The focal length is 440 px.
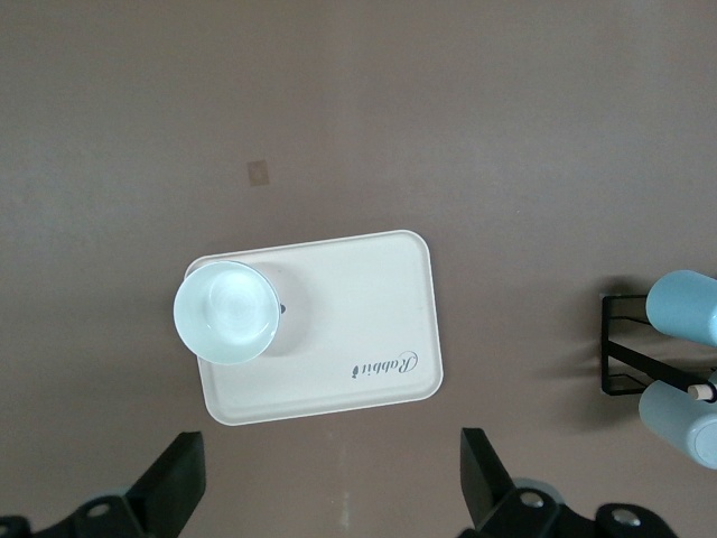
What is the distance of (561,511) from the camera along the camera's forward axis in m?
0.101

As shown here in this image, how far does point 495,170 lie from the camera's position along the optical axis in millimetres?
543

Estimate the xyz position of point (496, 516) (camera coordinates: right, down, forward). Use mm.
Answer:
(31, 56, 100)

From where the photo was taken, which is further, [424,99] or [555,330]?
[555,330]

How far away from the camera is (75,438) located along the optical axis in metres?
0.562

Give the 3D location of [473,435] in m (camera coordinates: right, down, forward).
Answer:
(0.036, 0.053, 0.142)

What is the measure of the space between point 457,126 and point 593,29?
203 mm

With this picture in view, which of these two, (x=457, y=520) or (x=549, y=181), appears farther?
(x=457, y=520)

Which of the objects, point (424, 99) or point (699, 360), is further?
point (699, 360)

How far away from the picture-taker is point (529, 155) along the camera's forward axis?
0.542 m

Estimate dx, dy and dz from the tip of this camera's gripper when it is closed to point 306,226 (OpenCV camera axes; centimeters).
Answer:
(-5.9, -12.1, 37.9)

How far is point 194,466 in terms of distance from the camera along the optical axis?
14.2 cm

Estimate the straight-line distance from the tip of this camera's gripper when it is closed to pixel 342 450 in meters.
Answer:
0.444

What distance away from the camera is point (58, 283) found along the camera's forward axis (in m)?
0.542

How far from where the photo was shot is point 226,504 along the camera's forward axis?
57.6 centimetres

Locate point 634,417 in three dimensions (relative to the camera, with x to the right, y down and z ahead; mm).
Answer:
(368, 194, 581)

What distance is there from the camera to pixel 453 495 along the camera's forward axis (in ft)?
1.915

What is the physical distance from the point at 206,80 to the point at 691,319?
1.949 feet

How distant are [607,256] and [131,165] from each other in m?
0.612

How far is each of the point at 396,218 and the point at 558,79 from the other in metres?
0.264

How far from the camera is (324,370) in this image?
1.838 feet

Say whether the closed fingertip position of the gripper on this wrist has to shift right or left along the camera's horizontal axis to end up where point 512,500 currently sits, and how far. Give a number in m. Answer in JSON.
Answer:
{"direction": "right", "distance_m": 0.047}

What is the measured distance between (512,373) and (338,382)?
0.749 feet

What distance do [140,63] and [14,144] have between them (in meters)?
0.184

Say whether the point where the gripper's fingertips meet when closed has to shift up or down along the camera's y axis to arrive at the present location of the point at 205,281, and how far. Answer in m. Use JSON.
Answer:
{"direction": "up", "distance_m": 0.053}
